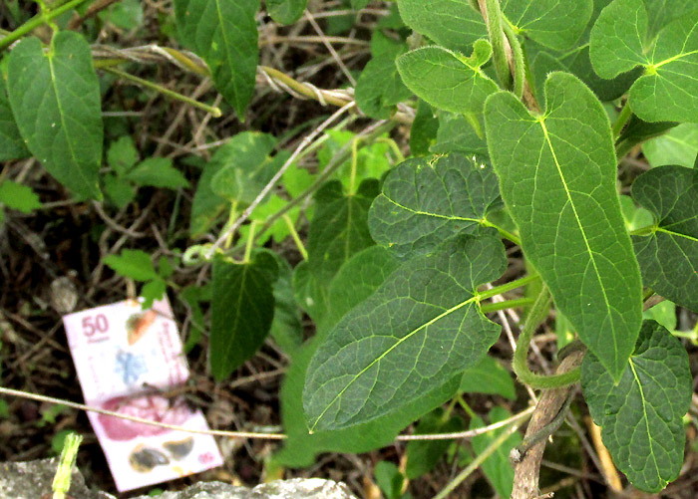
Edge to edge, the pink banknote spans 2.8 inches.
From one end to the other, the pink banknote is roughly 4.8 inches.
